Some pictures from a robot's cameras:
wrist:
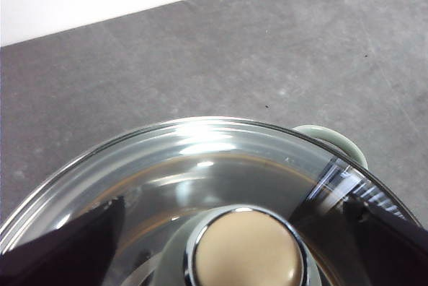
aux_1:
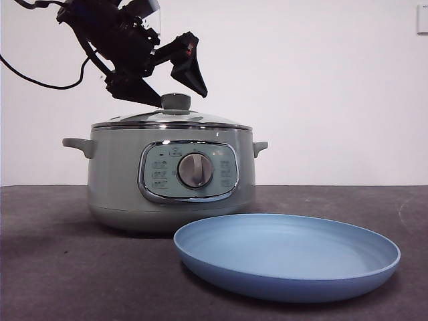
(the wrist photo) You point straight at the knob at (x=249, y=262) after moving 0.005 m to the right and 0.011 m down.
